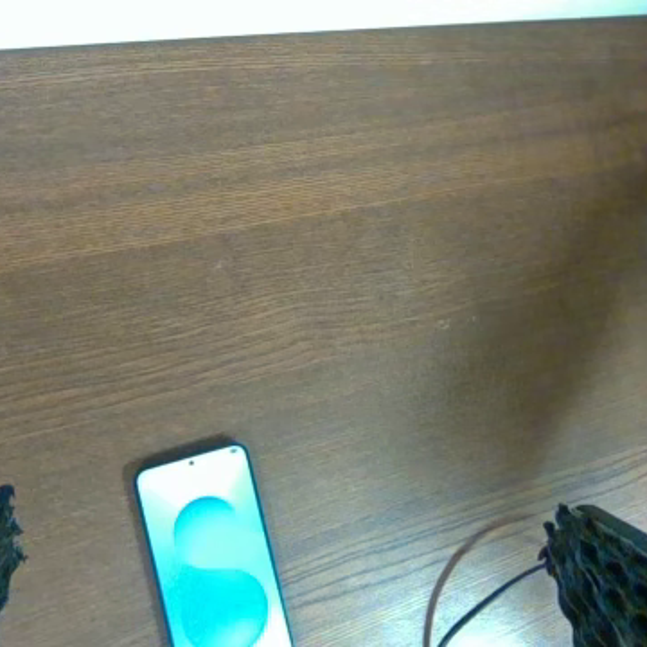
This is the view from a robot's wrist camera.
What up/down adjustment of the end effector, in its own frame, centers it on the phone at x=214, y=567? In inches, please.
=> down: 9.1
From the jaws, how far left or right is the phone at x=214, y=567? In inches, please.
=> left: 2.0
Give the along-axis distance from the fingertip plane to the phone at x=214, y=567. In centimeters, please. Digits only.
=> 19.6
